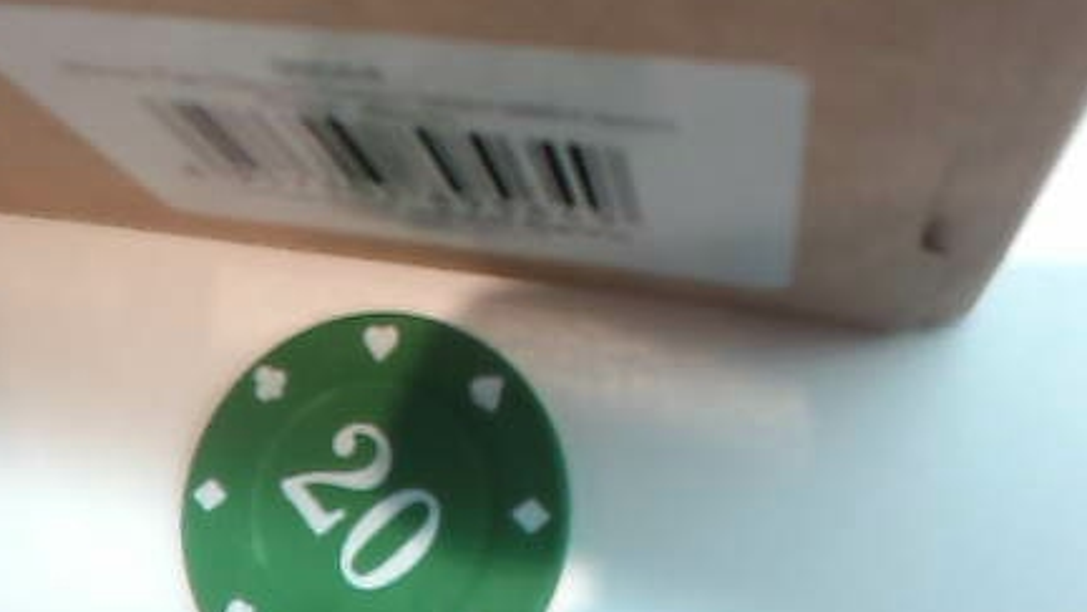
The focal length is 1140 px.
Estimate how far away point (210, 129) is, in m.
0.090
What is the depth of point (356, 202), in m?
0.100
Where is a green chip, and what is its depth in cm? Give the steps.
Location: (376, 499)
Edge pixels: (184, 518), (567, 518)
Apparent span = 567 - 184 = 383 px
Physical span ≈ 3.8 cm
Distance = focal length · physical span / apparent span = 1140 · 3.8 / 383 = 11.3 cm
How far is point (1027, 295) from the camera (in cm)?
10.1
